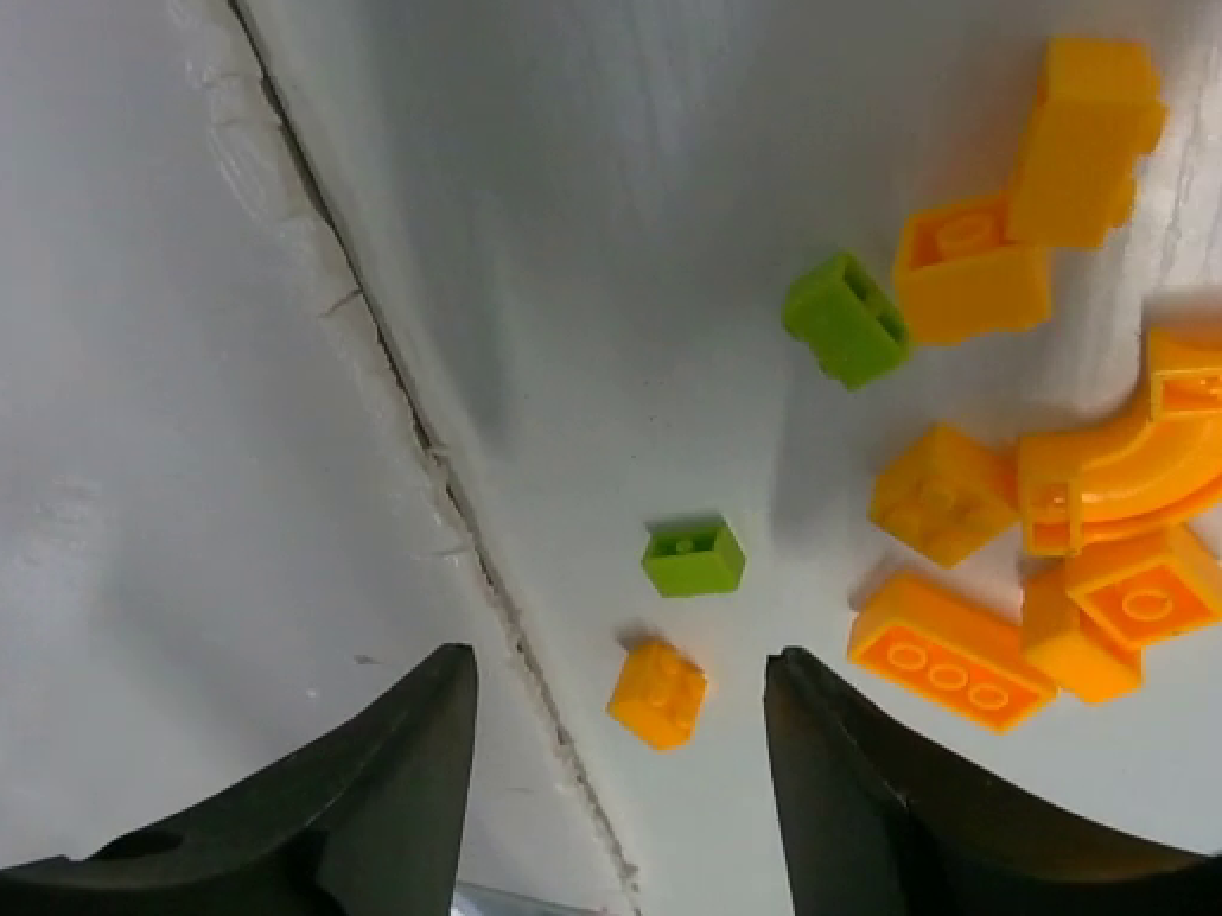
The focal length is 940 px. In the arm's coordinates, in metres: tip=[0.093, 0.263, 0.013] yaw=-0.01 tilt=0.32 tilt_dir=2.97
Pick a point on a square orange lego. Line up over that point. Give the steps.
Square orange lego: pixel (1149, 589)
Going straight down, the gripper lands at: (668, 537)
Gap right in the image ≈ 0.074 m
Gap up in the image ≈ 0.021 m (measured parallel to the ground, though from here the point appears below the landing spot)
Image right, in the arm's axes = (cos(yaw), sin(yaw)) = (cos(-0.01), sin(-0.01)) = (1.000, -0.010)
Image up, in the arm's axes = (-sin(yaw), cos(yaw)) = (0.010, 1.000)
Move = gap right × image right + gap up × image up = 0.074 × (1.000, -0.010) + 0.021 × (0.010, 1.000) = (0.074, 0.020) m
New position = tip + move = (0.093, 0.263) + (0.074, 0.020) = (0.167, 0.283) m
Distance to move = √(0.074² + 0.020²) = 0.077 m
Lined up before the move (within 0.02 m)? 0.077 ≥ 0.02, so no
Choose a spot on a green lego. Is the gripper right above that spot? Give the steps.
Green lego: pixel (838, 312)
Going straight down, the gripper lands at: (668, 537)
Gap right in the image ≈ 0.022 m
Gap up in the image ≈ 0.053 m
Image right, in the arm's axes = (cos(yaw), sin(yaw)) = (cos(-0.01), sin(-0.01)) = (1.000, -0.010)
Image up, in the arm's axes = (-sin(yaw), cos(yaw)) = (0.010, 1.000)
Move = gap right × image right + gap up × image up = 0.022 × (1.000, -0.010) + 0.053 × (0.010, 1.000) = (0.023, 0.053) m
New position = tip + move = (0.093, 0.263) + (0.023, 0.053) = (0.116, 0.316) m
Distance to move = √(0.023² + 0.053²) = 0.058 m
Lined up (within 0.02 m)? 0.058 ≥ 0.02, so no
